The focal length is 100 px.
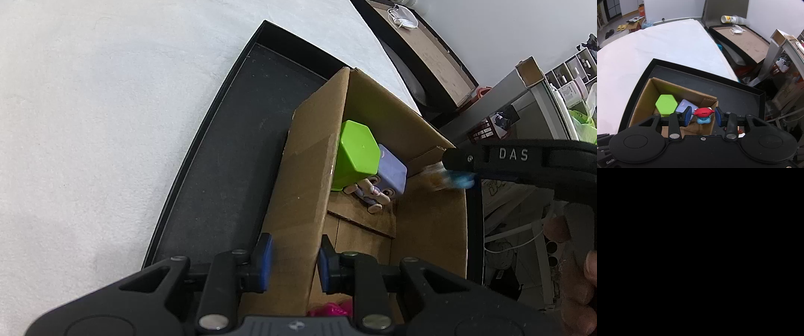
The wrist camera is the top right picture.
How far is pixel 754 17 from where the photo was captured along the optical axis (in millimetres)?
565

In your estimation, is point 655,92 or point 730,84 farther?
point 730,84

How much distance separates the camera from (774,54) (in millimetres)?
233

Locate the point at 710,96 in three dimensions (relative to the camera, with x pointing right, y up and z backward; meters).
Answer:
(0.013, -0.020, -0.182)

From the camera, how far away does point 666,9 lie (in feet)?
3.183

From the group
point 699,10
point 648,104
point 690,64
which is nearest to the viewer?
point 648,104

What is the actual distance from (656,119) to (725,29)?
64.7cm

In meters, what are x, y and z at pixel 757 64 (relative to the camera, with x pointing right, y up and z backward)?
(0.236, 0.091, -0.370)

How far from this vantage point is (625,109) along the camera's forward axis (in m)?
0.194

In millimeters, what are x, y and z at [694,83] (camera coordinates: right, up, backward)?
(-26, 6, -295)

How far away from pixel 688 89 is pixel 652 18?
4.749ft

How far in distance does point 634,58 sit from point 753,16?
2.881 ft

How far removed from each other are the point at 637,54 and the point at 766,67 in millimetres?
563

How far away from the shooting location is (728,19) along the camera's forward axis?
537 mm

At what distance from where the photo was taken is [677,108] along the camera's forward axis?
20.6 cm

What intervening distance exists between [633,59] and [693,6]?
1.329m

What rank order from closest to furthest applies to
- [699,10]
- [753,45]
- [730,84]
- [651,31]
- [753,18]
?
[730,84], [651,31], [753,45], [753,18], [699,10]

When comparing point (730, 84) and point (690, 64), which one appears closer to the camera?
point (730, 84)

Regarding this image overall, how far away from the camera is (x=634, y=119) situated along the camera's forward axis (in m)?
0.143

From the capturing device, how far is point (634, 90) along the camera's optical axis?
22.7cm

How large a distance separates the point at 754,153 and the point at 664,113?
187 mm

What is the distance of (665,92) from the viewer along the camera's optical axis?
21.4 cm

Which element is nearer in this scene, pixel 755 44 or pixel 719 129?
pixel 719 129
